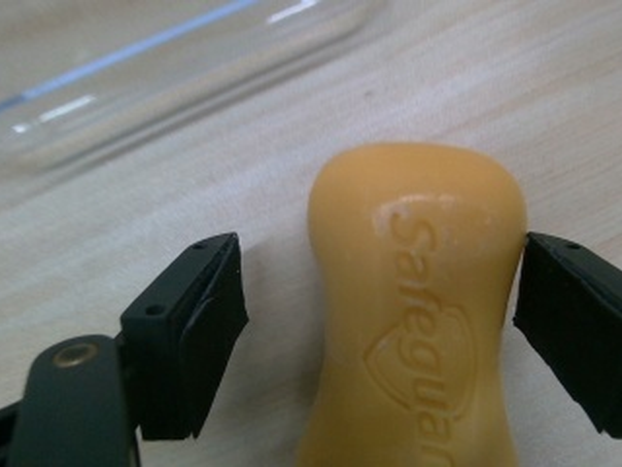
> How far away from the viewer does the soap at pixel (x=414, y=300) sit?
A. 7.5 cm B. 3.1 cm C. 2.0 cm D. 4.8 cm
A
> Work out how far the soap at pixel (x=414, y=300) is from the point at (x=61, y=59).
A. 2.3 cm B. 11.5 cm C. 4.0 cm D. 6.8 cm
B
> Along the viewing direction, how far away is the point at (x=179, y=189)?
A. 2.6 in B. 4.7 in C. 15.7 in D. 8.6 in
B
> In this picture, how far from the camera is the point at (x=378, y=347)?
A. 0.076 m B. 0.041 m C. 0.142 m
A
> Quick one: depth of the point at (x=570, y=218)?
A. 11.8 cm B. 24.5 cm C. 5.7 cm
A
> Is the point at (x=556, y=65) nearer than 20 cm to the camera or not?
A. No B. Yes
B
